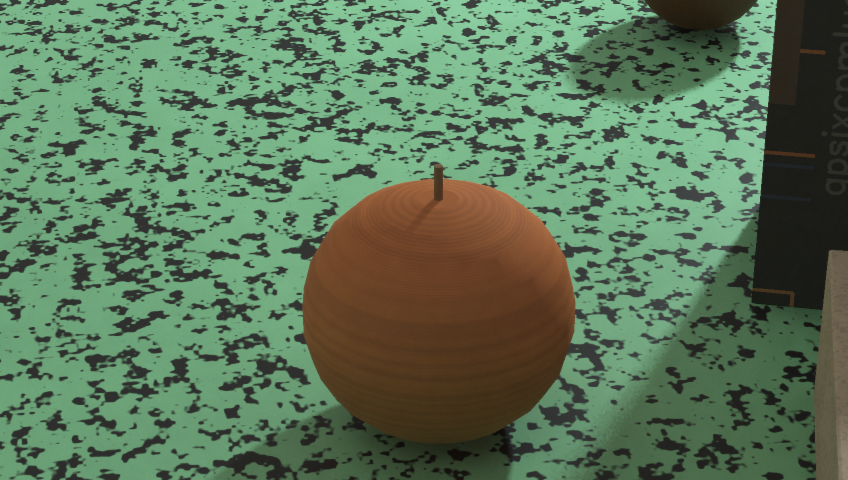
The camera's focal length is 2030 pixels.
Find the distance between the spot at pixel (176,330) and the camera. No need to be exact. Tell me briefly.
Roughly 64 centimetres.
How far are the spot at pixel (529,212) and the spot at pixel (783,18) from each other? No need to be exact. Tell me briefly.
10 centimetres
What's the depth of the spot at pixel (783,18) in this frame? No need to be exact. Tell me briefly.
The depth is 60 centimetres.
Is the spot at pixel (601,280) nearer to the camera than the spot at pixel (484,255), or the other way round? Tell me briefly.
The spot at pixel (484,255) is closer to the camera.
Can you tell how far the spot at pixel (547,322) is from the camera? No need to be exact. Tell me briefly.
The spot at pixel (547,322) sits about 55 centimetres away.
